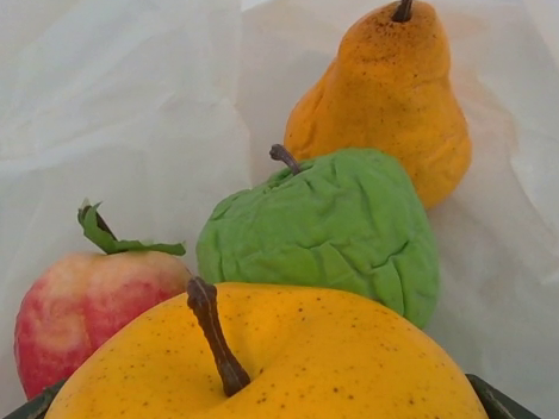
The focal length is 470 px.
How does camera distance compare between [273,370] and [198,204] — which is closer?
[273,370]

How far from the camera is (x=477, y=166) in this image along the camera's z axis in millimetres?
205

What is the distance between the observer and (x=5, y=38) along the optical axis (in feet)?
1.289

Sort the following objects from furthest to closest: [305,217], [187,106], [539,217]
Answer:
[187,106] > [539,217] > [305,217]

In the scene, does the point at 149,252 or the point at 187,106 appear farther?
the point at 187,106

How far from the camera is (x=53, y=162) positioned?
25.9cm

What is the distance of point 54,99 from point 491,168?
0.271 m

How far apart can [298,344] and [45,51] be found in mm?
374

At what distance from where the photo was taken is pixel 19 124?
0.969 feet

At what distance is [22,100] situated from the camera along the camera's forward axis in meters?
0.316

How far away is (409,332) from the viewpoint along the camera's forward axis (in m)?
0.083

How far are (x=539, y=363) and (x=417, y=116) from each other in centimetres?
8.7

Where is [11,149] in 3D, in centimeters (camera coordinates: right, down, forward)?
(-16.3, -3.7, 27.7)

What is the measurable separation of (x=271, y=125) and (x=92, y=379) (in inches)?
7.46

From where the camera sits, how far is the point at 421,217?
12.7cm

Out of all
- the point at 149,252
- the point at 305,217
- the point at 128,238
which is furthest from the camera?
the point at 128,238

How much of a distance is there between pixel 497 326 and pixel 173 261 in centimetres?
10.8

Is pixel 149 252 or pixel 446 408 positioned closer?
pixel 446 408

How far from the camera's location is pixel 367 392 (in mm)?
67

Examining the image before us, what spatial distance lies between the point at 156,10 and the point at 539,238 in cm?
33.4

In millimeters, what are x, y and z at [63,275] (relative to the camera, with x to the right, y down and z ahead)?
(-64, 20, 135)

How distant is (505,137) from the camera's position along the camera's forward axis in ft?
0.705

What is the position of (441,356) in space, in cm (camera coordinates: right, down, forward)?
(2.8, 2.6, 8.1)
